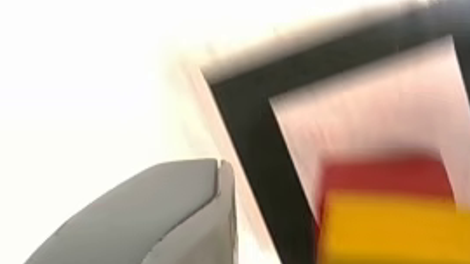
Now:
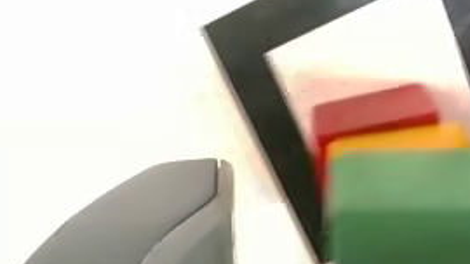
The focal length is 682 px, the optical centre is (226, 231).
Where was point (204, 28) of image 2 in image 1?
[205, 77]
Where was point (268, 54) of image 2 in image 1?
[273, 101]
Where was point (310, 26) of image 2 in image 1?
[320, 83]
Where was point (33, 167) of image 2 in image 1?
[22, 196]
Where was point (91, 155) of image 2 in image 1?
[82, 190]
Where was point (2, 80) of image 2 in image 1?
out of view
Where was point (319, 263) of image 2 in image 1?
out of view
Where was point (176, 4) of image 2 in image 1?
[180, 46]
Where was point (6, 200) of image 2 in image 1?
out of view
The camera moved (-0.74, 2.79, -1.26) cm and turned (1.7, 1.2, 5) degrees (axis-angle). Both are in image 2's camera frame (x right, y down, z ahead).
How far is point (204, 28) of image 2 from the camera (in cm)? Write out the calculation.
Same point in image 1: (205, 77)
Lens distortion: small
Without the rotation = (205, 77) rotated by (-1.7, -1.2, -5) degrees = (178, 101)
Shift in y = 101 - 28 = 73 px
Pixels from centre = 101 - 231 = -130 px
Depth = (focal length * move down - pixels from centre * move ahead) / shift = (682 * 2.79 - (-130) * (-1.26)) / 73 = (1902.78 - 163.8) / 73 = 1738.98 / 73 = 23.8 cm
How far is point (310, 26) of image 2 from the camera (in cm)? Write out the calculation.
Same point in image 1: (320, 83)
Lens distortion: small
Without the rotation = (320, 83) rotated by (-1.7, -1.2, -5) degrees = (293, 97)
Shift in y = 97 - 26 = 71 px
Pixels from centre = 97 - 231 = -134 px
Depth = (focal length * move down - pixels from centre * move ahead) / shift = (682 * 2.79 - (-134) * (-1.26)) / 71 = (1902.78 - 168.84) / 71 = 1733.94 / 71 = 24.4 cm
